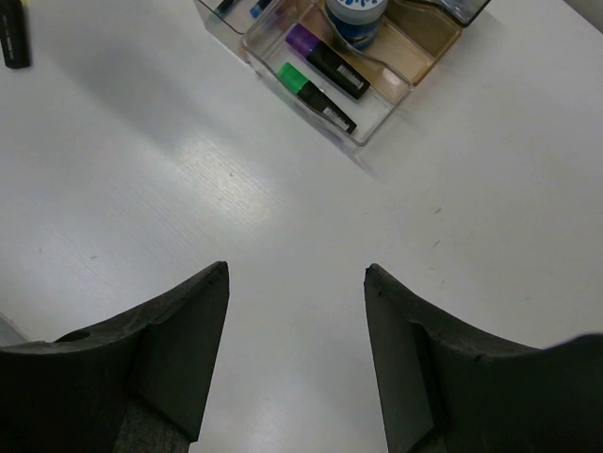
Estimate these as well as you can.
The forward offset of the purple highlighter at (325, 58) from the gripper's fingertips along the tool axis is 31.5 centimetres.
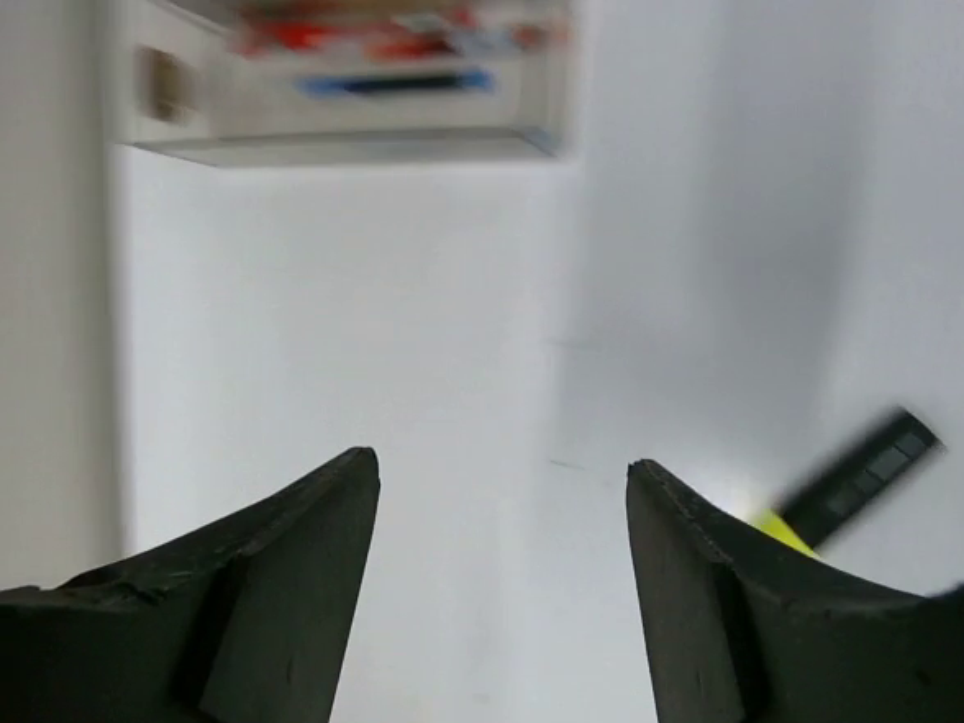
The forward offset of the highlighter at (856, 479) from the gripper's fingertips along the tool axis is 7.3 centimetres.
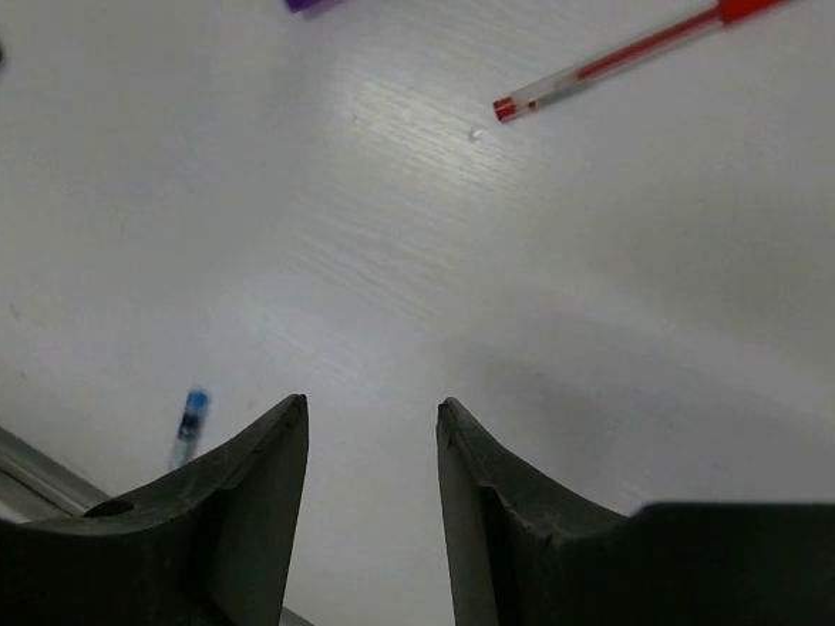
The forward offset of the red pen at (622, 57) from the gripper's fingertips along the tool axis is 13.7 centimetres.
